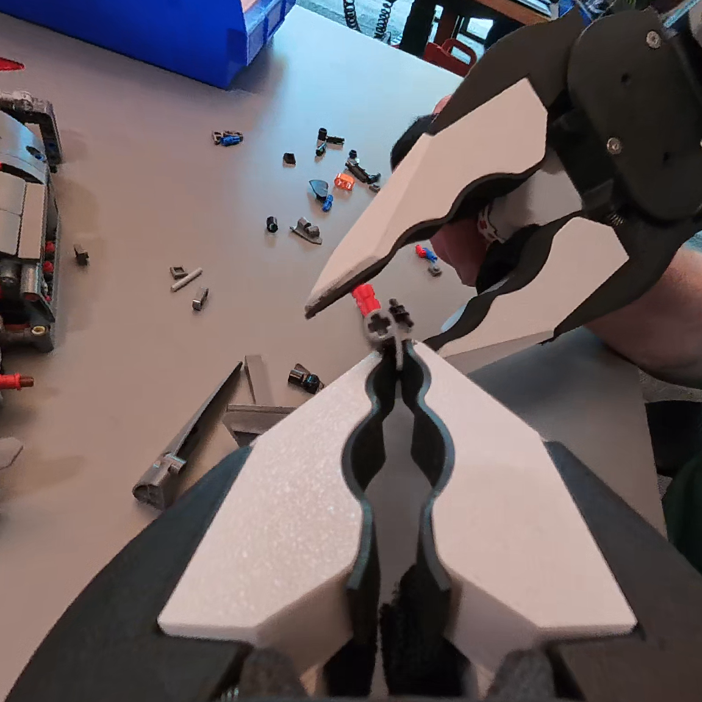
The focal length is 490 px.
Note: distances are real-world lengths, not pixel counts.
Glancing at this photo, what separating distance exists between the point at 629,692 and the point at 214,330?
0.263m

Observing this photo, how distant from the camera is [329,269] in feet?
0.500

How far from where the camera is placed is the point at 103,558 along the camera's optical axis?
194 mm

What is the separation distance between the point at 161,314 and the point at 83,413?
2.81 inches

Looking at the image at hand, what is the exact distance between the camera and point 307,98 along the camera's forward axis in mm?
508

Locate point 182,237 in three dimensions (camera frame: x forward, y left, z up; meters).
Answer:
(0.331, 0.104, 0.069)

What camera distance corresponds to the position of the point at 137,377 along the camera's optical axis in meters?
0.254

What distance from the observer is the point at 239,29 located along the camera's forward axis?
0.433m

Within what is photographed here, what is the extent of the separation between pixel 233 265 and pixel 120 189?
93 mm

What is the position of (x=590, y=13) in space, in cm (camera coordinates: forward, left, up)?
(155.8, -74.5, 103.1)

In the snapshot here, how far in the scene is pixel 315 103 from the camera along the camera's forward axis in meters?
0.507

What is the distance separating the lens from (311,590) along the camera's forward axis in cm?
6.5

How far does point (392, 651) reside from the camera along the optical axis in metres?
0.181

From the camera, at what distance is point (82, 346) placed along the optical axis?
259mm

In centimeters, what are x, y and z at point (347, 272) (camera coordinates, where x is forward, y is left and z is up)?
(14.9, 0.0, 2.2)
